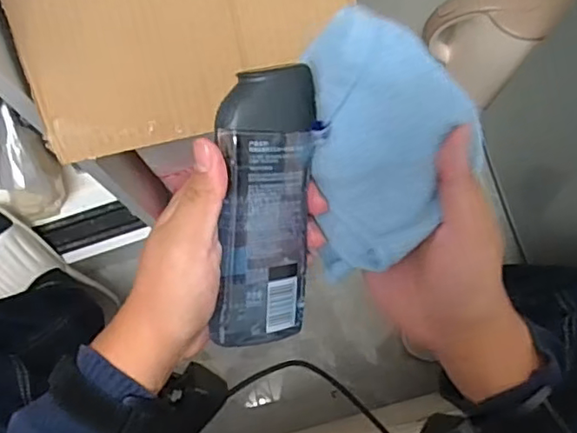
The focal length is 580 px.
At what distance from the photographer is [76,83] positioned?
41.9 cm

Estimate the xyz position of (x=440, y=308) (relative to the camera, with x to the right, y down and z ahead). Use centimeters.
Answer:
(9.1, 5.5, 35.1)

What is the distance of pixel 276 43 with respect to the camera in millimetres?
424

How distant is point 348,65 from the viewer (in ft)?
1.068

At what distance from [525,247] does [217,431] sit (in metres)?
0.611

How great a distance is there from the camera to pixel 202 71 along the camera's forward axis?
0.426m

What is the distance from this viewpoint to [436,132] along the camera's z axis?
33.0cm

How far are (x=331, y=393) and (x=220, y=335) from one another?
61.4 cm

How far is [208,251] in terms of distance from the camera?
0.330 metres

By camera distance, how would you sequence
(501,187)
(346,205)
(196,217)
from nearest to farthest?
(196,217) → (346,205) → (501,187)

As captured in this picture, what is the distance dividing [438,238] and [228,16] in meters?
0.216

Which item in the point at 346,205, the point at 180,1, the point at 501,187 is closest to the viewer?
the point at 346,205

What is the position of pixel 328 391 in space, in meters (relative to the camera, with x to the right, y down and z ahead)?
(0.066, 0.286, 0.951)

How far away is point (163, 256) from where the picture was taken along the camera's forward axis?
32.3 centimetres

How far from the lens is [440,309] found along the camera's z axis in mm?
352

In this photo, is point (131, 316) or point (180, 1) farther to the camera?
point (180, 1)

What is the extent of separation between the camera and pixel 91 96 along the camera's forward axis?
1.386 ft

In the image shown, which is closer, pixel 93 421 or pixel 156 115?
pixel 93 421

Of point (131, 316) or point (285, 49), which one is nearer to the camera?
point (131, 316)

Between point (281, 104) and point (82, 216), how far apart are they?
0.654m

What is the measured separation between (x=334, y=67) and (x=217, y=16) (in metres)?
0.127

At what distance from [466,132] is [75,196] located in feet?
2.389

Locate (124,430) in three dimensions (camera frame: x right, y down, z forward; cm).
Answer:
(-9.6, 12.5, 34.1)
